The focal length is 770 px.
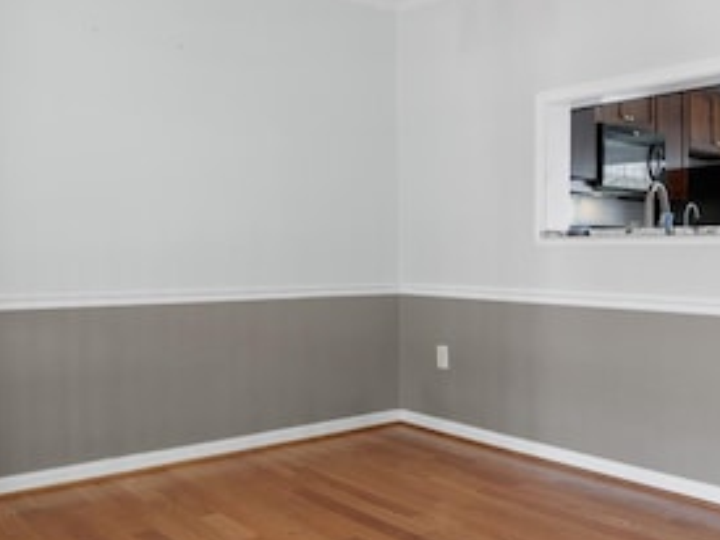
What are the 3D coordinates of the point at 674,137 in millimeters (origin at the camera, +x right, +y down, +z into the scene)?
(1914, -803, 4436)

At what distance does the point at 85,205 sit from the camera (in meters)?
3.57

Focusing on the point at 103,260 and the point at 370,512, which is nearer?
the point at 370,512

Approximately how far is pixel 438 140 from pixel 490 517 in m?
2.17

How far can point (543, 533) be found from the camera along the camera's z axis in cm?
275

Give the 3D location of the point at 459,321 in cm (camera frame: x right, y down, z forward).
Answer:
(56, 28, 419)

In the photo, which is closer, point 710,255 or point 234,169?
point 710,255

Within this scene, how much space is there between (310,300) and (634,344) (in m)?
1.78

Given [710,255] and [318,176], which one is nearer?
[710,255]

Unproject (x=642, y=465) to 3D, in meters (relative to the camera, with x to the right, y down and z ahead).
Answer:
(1.24, 0.85, 3.22)

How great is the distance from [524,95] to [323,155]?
3.85 feet

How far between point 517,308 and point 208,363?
5.12 feet

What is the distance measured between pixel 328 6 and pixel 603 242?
2059 millimetres

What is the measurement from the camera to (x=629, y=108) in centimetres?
426

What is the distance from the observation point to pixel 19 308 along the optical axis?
3.42m

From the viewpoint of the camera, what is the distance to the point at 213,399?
393 centimetres

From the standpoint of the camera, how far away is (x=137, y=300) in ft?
12.2

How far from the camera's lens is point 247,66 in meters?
4.01

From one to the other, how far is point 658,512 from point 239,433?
2.08m

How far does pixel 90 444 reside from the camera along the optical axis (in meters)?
3.59

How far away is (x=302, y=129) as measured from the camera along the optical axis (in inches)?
166

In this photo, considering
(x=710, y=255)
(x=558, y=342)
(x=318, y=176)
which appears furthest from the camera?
(x=318, y=176)

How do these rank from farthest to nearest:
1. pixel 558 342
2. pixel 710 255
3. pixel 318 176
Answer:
pixel 318 176 → pixel 558 342 → pixel 710 255
